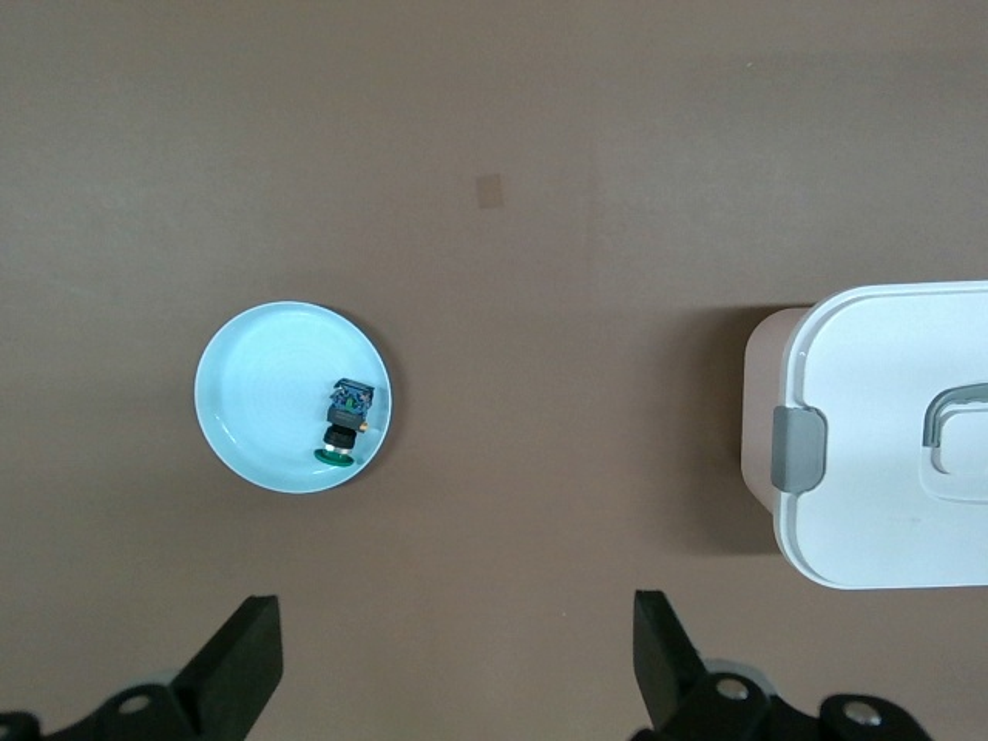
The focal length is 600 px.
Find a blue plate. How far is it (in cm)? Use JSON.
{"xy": [294, 397], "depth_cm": 57.9}
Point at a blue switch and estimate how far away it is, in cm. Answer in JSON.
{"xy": [348, 419], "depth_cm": 55.4}
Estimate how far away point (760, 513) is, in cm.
60.8
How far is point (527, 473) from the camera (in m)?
0.598
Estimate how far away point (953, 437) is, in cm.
43.9
